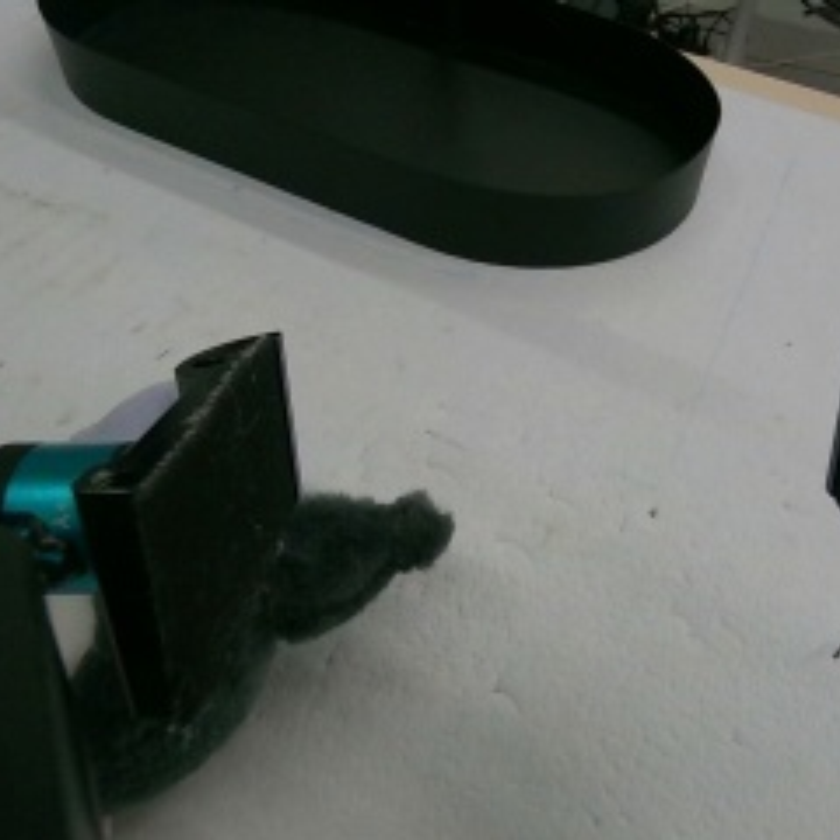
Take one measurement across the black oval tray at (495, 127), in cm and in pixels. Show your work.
Physical span ≈ 22.0 cm
Edges: (152, 133), (712, 133)
Apparent span = 712 − 152 = 560 px
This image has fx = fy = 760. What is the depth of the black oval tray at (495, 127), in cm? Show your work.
Distance from the camera = focal length × physical span ÷ apparent span = 760 × 22.0 ÷ 560 = 29.9 cm
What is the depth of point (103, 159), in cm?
28.9
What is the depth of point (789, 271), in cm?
27.8
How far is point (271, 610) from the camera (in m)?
0.137
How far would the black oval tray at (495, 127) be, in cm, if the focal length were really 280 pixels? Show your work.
Distance from the camera = focal length × physical span ÷ apparent span = 280 × 22.0 ÷ 560 = 11.0 cm
